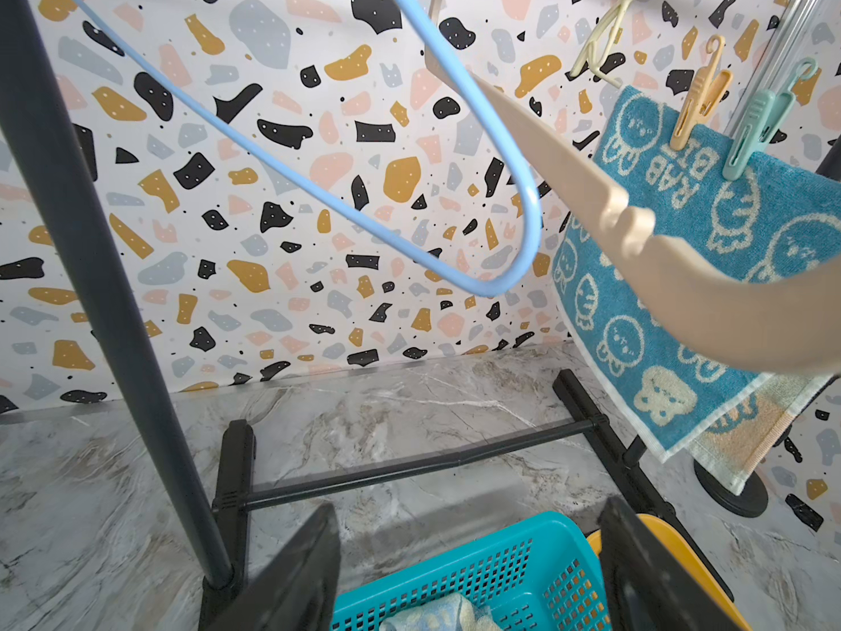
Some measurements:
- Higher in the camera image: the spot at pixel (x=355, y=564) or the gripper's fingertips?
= the gripper's fingertips
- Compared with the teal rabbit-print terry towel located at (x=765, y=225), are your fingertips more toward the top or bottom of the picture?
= bottom
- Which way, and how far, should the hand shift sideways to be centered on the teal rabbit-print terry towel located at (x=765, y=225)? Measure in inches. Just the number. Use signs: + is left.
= -8.7
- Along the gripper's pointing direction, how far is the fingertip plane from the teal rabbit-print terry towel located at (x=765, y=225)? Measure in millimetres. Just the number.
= 216
